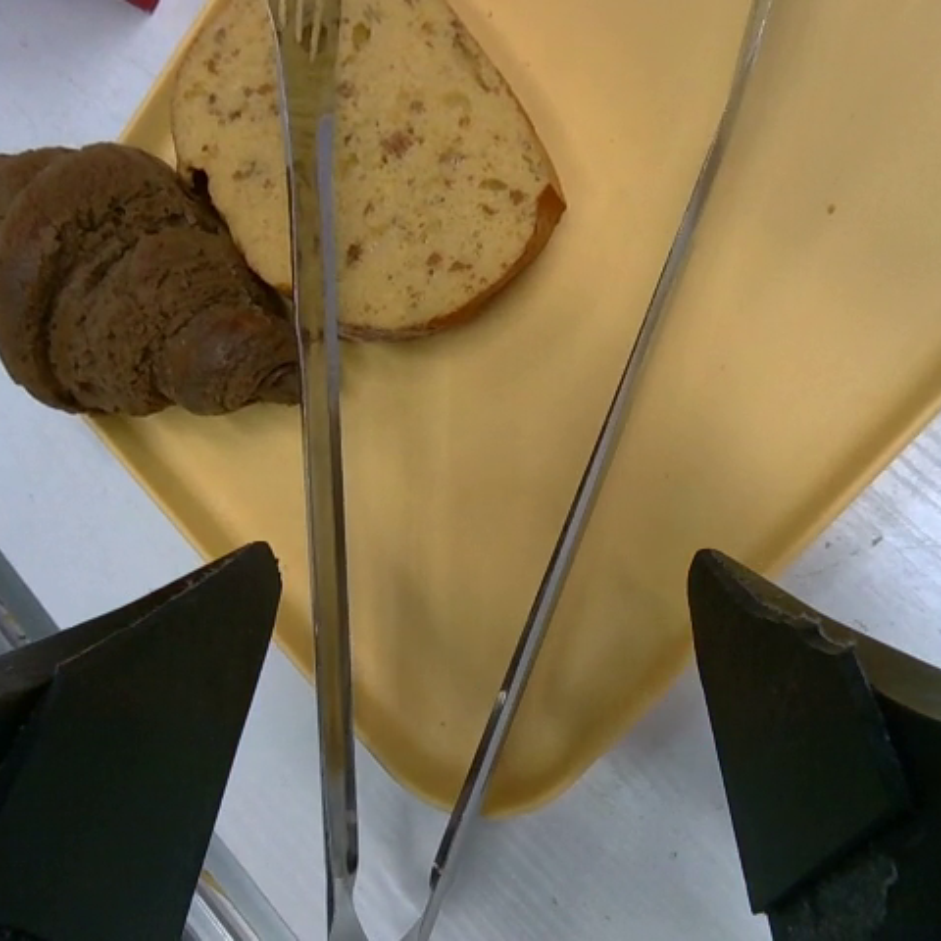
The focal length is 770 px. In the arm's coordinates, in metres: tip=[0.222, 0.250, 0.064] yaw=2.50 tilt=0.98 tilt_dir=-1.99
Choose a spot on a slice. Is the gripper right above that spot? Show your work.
Slice: at (404, 165)
Spot straight below the gripper: (549, 557)
Offset right in the picture ≈ -0.030 m
Offset up in the picture ≈ 0.095 m
Picture right, in the arm's axes = (cos(yaw), sin(yaw)) = (cos(2.50), sin(2.50)) = (-0.801, 0.598)
Picture up, in the arm's axes = (-sin(yaw), cos(yaw)) = (-0.598, -0.801)
Move = offset right × picture right + offset up × picture up = -0.030 × (-0.801, 0.598) + 0.095 × (-0.598, -0.801) = (-0.033, -0.094) m
Target = tip + move = (0.222, 0.250) + (-0.033, -0.094) = (0.189, 0.156) m
Distance to move = √((-0.033)² + (-0.094)²) = 0.100 m
Lined up (within 0.02 m)? 0.100 ≥ 0.02, so no
